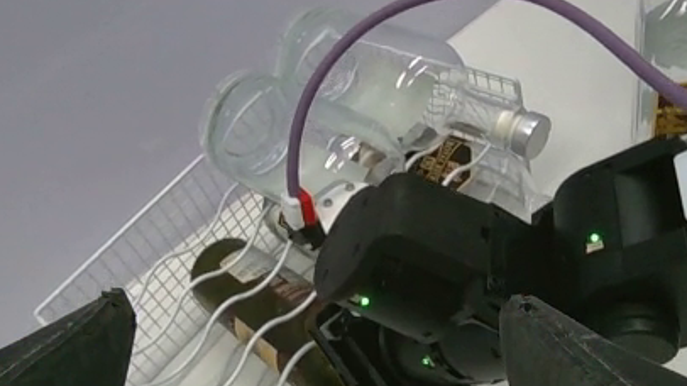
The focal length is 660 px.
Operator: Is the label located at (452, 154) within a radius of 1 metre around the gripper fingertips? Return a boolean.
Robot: True
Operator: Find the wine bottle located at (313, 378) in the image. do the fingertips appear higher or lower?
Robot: Higher
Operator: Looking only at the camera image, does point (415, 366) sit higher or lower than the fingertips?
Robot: Lower
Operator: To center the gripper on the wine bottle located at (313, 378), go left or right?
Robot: Left
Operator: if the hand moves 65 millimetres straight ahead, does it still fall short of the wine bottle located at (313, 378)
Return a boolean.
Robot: True
